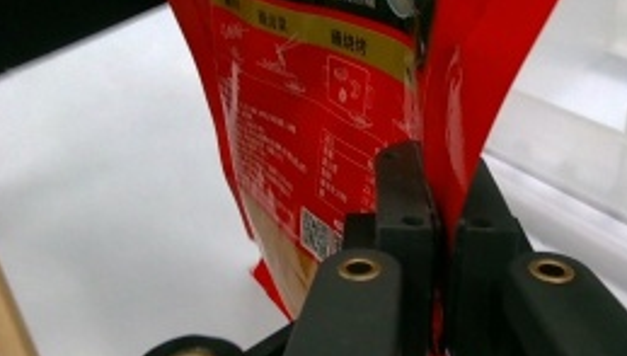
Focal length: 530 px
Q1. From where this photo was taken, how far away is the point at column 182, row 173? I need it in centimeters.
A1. The depth of the point at column 182, row 173 is 31.8 cm.

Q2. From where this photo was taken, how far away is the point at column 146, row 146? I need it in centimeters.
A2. The depth of the point at column 146, row 146 is 34.9 cm.

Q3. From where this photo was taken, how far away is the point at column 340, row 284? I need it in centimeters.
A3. The depth of the point at column 340, row 284 is 7.0 cm.

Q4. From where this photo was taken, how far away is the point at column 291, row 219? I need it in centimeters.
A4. The depth of the point at column 291, row 219 is 16.7 cm.

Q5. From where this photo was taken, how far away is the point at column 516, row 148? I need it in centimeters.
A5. The depth of the point at column 516, row 148 is 24.4 cm.

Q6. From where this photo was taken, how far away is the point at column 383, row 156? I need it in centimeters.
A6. The depth of the point at column 383, row 156 is 10.3 cm.

